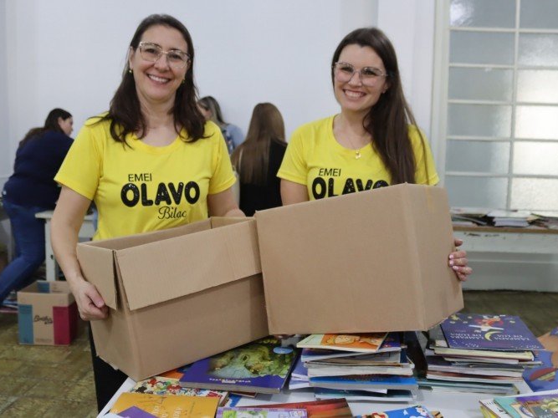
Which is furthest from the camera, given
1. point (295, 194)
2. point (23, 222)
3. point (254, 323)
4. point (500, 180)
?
point (500, 180)

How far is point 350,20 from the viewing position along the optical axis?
14.0 feet

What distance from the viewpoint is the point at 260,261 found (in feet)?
3.57

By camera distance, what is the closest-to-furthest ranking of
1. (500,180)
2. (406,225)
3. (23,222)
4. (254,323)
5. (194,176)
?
(406,225), (254,323), (194,176), (23,222), (500,180)

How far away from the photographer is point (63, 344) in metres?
2.99

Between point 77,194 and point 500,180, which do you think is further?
point 500,180

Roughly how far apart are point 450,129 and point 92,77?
3.10 m

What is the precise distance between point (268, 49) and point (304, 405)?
387 cm

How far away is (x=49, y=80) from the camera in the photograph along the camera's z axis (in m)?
4.55

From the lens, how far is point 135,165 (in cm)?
131

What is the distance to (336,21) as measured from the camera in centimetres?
431

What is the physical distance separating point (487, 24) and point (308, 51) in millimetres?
1427

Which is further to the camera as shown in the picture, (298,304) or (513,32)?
(513,32)

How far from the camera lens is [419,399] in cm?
100

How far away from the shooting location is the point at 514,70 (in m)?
3.92

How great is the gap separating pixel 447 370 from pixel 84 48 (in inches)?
173

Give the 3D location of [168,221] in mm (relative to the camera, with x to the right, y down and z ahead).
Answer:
(-292, 34, 1347)

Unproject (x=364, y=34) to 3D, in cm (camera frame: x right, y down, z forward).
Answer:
(25, -52, 151)

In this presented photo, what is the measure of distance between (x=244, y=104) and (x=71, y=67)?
1578 mm

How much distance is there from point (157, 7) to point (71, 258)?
375 cm

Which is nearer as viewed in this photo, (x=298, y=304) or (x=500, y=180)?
(x=298, y=304)

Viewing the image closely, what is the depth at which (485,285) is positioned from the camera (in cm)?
415

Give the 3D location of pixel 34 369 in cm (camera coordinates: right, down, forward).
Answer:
(-129, 84, 268)
